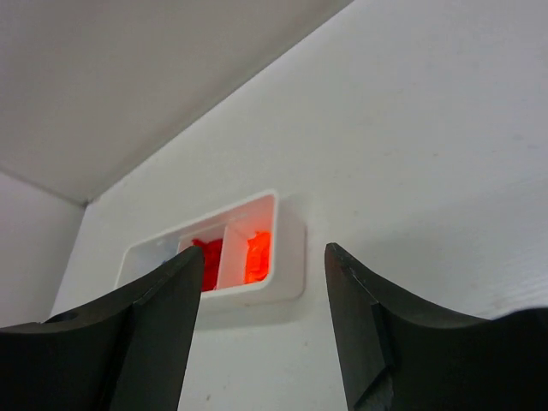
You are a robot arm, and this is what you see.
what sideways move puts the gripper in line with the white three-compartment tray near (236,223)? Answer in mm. Left 37 mm
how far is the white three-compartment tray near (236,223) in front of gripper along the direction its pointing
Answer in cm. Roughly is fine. About 15 cm
